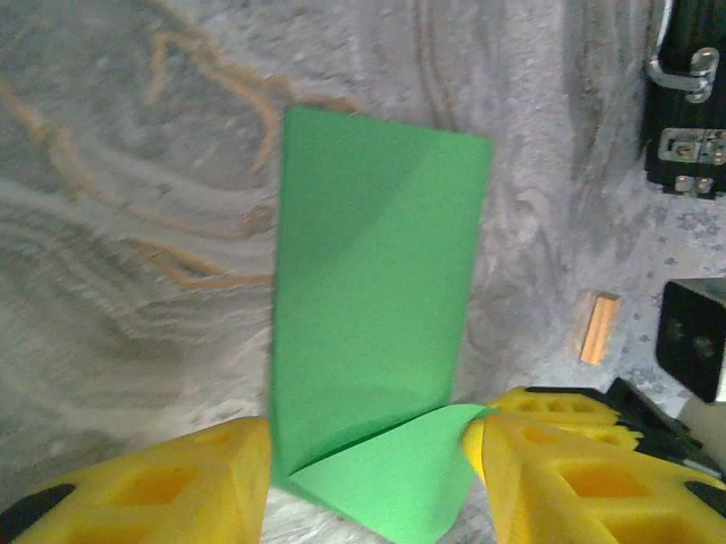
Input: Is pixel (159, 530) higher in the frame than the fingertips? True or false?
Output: False.
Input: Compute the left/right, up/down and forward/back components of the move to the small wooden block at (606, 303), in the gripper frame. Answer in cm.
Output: It's 19.9cm right, 11.5cm down and 26.3cm forward in the gripper's frame.
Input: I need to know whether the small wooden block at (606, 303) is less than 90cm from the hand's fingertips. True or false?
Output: True
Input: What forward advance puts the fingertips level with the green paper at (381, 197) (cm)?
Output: Something like 5.5cm.
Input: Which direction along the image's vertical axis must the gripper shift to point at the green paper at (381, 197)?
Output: I'd say up.
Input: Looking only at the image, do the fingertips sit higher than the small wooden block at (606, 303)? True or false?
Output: False.
